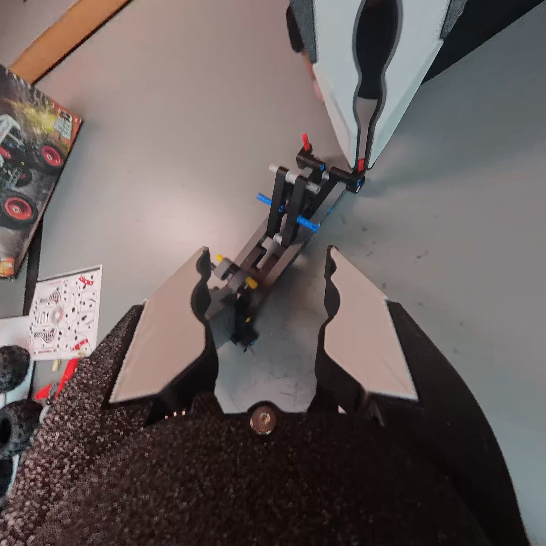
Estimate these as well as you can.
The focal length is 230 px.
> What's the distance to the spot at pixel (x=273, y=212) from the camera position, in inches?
approx. 6.5 inches
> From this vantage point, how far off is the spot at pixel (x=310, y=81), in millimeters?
approx. 214 millimeters
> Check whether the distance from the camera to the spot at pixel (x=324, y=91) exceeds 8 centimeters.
yes
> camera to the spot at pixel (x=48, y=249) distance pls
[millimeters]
approx. 328 millimeters
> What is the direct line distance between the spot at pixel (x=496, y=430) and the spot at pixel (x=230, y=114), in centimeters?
approx. 32.9 centimeters
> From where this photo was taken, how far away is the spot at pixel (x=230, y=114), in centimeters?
approx. 24.4 centimeters
